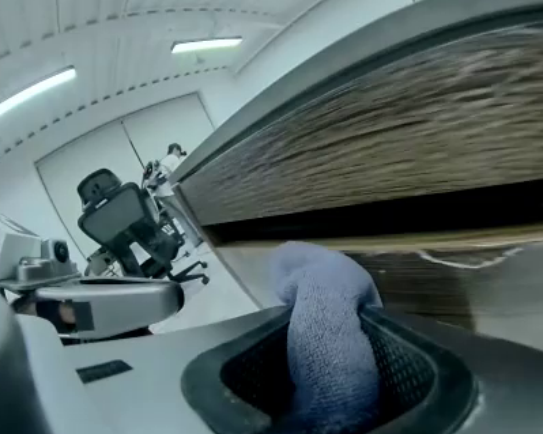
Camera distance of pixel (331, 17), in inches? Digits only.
97

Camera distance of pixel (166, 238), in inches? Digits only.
63

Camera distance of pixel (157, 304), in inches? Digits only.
6

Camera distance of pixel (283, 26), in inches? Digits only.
116

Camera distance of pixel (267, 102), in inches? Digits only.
4

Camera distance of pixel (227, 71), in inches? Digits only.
170

